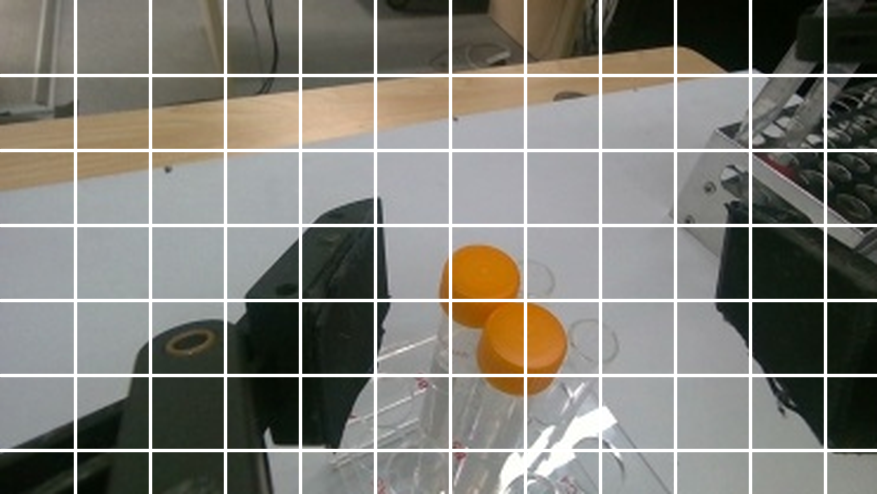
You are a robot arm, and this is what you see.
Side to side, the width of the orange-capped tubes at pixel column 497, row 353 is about 0.02 meters.
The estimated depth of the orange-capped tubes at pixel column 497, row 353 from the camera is 0.12 meters.
